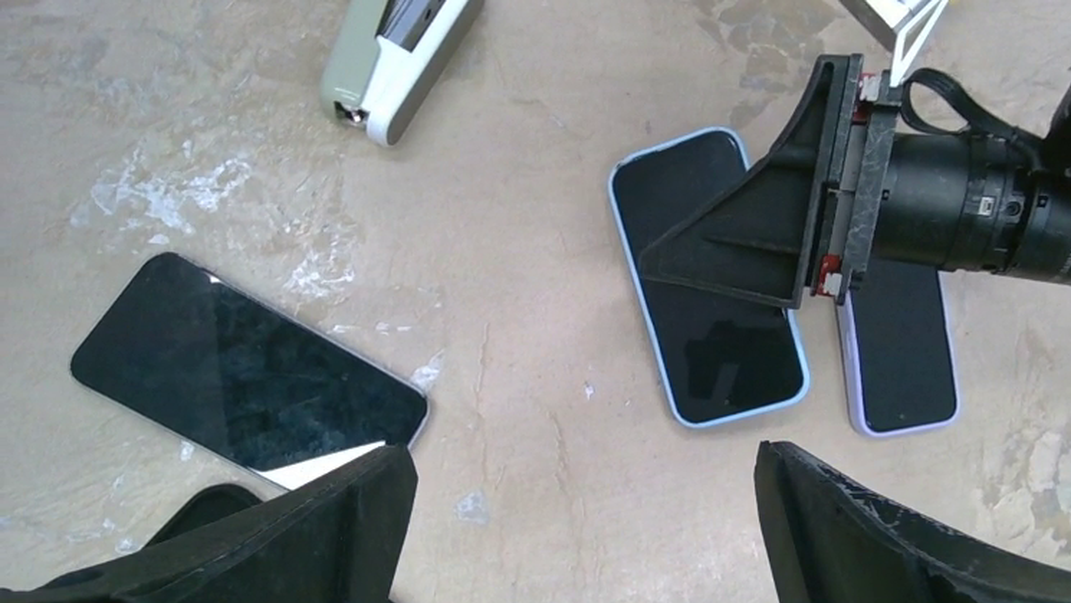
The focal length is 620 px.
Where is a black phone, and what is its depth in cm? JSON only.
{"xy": [191, 353], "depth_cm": 27.9}
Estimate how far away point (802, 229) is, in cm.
25.7
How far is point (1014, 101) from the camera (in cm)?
43.4
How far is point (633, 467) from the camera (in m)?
0.338
